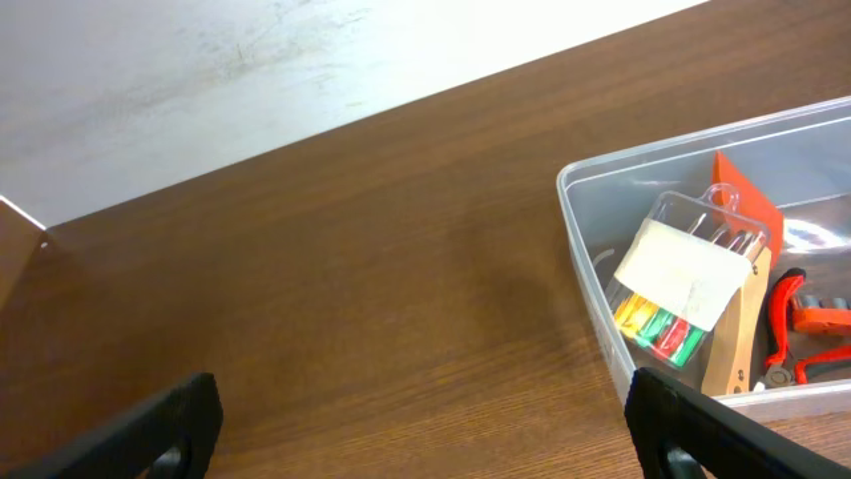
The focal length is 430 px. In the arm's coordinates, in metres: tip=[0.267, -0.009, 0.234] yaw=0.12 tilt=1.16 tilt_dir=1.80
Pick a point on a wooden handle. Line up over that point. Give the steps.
Wooden handle: pixel (725, 378)
Where the gripper would land: below the image
Gap right in the image ≈ 0.143 m
Gap up in the image ≈ 0.072 m
Image right, in the arm's axes = (cos(yaw), sin(yaw)) = (cos(0.12), sin(0.12)) = (0.993, 0.120)
Image up, in the arm's axes = (-sin(yaw), cos(yaw)) = (-0.120, 0.993)
Move = gap right × image right + gap up × image up = 0.143 × (0.993, 0.120) + 0.072 × (-0.120, 0.993) = (0.133, 0.089) m
Target = tip + move = (0.267, -0.009) + (0.133, 0.089) = (0.400, 0.080) m
Length of the move = √(0.133² + 0.089²) = 0.160 m
Lined up before the move (within 0.02 m)? 0.160 ≥ 0.02, so no
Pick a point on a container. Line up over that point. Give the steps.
Container: pixel (787, 147)
Where the gripper would land: below the image
Gap right in the image ≈ 0.234 m
Gap up in the image ≈ 0.223 m
Image right, in the arm's axes = (cos(yaw), sin(yaw)) = (cos(0.12), sin(0.12)) = (0.993, 0.120)
Image up, in the arm's axes = (-sin(yaw), cos(yaw)) = (-0.120, 0.993)
Move = gap right × image right + gap up × image up = 0.234 × (0.993, 0.120) + 0.223 × (-0.120, 0.993) = (0.206, 0.250) m
Target = tip + move = (0.267, -0.009) + (0.206, 0.250) = (0.473, 0.241) m
Length of the move = √(0.206² + 0.250²) = 0.324 m
Lined up before the move (within 0.02 m)? 0.324 ≥ 0.02, so no
